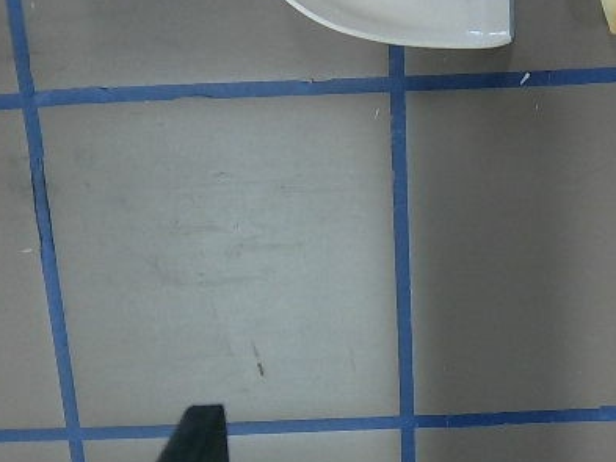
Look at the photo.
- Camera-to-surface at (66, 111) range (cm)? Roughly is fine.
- Looks like 49 cm.
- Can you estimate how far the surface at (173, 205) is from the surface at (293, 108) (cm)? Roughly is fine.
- They're about 10 cm apart.
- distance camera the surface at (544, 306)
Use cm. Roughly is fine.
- About 49 cm from the camera.
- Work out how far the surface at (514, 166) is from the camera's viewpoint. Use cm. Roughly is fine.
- Somewhere near 47 cm.
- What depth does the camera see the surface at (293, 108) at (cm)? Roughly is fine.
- 48 cm or so.
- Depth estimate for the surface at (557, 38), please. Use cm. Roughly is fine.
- I'd say 45 cm.
